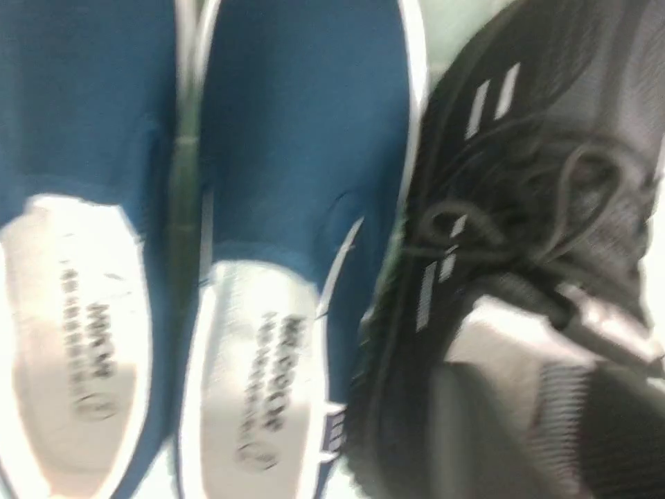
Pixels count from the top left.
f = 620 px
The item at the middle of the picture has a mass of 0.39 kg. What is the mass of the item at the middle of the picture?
Its mass is 0.39 kg.
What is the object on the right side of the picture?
A black lace-up shoe
Distance of the point at x=418, y=276 from the lens? I need it in centimeters. Just the number.
24.4
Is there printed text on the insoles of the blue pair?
Yes, there is dark printed text on the insoles.
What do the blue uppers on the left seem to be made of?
Fabric, such as canvas
How far is the point at x=153, y=370 from where the picture was taken? I need it in centimeters. Just the number.
23.3
Distance of the black shoe at x=538, y=172 from the lens? I need it in centimeters. Just the number.
23.4
